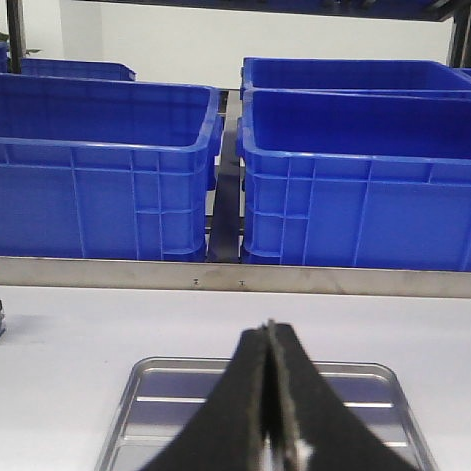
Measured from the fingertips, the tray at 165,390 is 337mm away.
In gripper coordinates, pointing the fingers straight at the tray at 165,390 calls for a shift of 85mm left and 208mm down.
